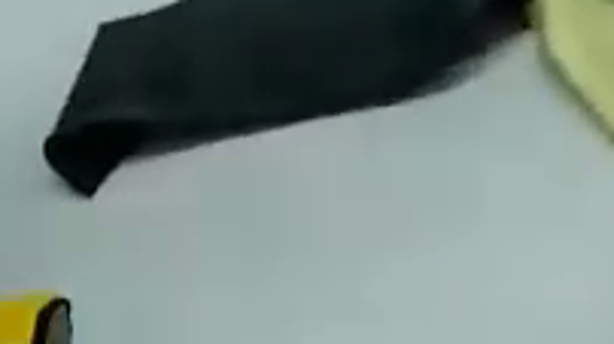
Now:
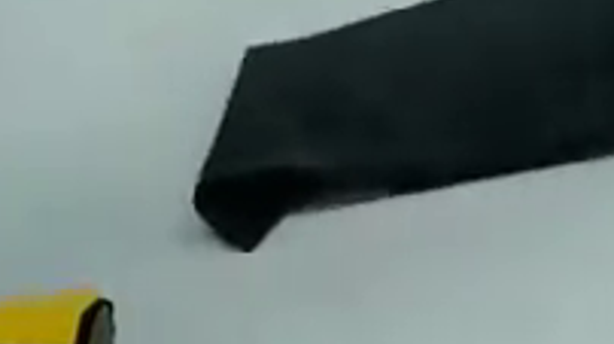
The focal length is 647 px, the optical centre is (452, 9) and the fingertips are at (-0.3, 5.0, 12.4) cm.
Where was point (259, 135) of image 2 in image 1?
[105, 97]
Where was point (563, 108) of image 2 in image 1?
[367, 59]
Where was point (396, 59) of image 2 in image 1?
[228, 24]
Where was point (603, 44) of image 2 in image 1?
out of view
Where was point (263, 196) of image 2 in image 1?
[103, 146]
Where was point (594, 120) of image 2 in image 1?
[393, 68]
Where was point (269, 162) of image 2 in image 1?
[110, 118]
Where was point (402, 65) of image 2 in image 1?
[233, 29]
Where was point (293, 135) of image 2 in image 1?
[134, 96]
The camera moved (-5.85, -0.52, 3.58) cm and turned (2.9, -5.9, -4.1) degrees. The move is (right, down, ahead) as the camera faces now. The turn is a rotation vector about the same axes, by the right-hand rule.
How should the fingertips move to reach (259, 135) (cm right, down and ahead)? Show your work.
Same point in image 1: (105, 97)
Lens distortion: too large to triangulate
Depth ≈ 24.1 cm
Right of the camera ≈ -7.5 cm
Down from the camera ≈ 4.9 cm
Offset = (right, down, depth) - fingertips = (-7.5, 4.9, 24.1) - (-0.3, 5.0, 12.4) = (-7.2, -0.1, 11.7) cm
Is that point where the fingertips would close? no
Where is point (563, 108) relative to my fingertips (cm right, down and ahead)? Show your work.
Same point in image 1: (367, 59)
Lens distortion: small
Corrected for the turn = (367, 59) rotated by (-2.9, 5.9, 4.1) degrees = (429, 88)
Parallax in x = 429 - 563 = -134 px
Pixels from centre = 429 - 452 = -23 px
Depth = (focal length × move right - pixels from centre × move ahead) / parallax = (647 × (-5.85) - (-23) × 3.58) / (-134) = (-3784.95 - (-82.34)) / (-134) = -3702.61 / (-134) = 27.6 cm
Right of the camera ≈ 4.9 cm
Down from the camera ≈ 4.3 cm
Offset = (right, down, depth) - fingertips = (4.9, 4.3, 27.6) - (-0.3, 5.0, 12.4) = (5.2, -0.7, 15.2) cm
Is that point where the fingertips would close? no
